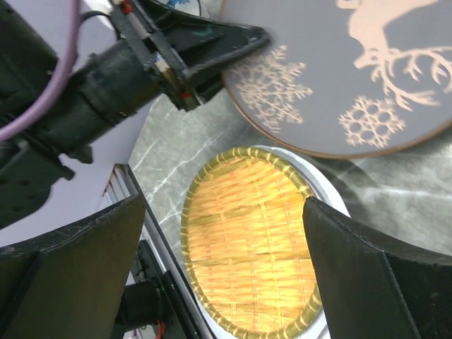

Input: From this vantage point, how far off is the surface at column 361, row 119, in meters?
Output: 0.202 m
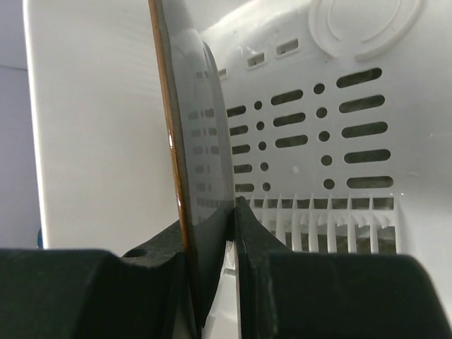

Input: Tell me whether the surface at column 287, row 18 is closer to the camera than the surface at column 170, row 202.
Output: yes
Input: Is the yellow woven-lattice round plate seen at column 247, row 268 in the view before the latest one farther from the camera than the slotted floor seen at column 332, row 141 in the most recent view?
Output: yes
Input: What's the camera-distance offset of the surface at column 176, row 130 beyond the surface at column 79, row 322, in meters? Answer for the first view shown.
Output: 0.360 m
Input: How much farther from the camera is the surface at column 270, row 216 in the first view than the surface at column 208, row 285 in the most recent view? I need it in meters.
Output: 0.160 m
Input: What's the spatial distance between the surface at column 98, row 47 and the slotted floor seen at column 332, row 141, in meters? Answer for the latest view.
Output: 0.207 m
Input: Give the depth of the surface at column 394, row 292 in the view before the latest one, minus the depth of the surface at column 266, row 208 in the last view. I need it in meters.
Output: -0.190 m
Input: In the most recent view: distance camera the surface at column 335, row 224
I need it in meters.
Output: 0.215 m
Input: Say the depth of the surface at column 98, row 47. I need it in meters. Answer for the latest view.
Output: 0.232 m
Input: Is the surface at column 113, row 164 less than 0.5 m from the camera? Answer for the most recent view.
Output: yes
